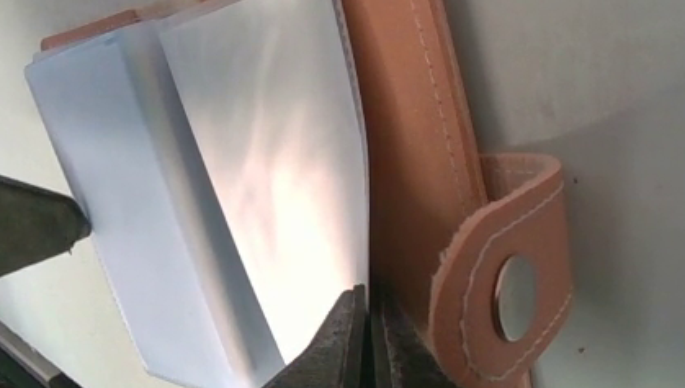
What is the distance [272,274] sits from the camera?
0.524ft

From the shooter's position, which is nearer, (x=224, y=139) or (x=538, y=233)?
(x=538, y=233)

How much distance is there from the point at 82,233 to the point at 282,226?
0.267 ft

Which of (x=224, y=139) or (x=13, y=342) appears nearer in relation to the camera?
(x=224, y=139)

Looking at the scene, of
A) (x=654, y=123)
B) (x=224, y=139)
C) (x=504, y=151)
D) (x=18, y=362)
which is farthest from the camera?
(x=18, y=362)

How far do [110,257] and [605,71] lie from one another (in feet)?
0.488

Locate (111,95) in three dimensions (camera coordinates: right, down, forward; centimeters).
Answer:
(-5.5, -2.3, 17.1)

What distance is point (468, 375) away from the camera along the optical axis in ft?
0.360

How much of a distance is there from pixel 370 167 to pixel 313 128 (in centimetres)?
1.3

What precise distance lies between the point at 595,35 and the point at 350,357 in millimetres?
59

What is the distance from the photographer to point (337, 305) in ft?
0.432

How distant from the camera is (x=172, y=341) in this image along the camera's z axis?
19.5 centimetres

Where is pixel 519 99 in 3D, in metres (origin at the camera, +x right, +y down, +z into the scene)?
(0.028, -0.015, 0.111)

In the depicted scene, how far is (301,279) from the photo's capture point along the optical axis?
0.154 meters

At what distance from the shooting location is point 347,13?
4.77 inches

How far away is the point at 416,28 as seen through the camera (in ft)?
0.373

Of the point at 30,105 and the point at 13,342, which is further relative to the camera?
the point at 13,342

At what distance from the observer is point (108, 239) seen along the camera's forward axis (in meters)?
0.198

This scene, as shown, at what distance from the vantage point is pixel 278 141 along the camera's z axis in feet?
0.466

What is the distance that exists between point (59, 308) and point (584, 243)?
286 mm

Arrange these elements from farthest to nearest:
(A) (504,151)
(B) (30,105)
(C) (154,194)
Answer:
(B) (30,105)
(C) (154,194)
(A) (504,151)

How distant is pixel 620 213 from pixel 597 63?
2.3 centimetres

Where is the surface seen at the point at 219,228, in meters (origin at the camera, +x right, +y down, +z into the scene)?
(-0.030, 0.009, 0.173)
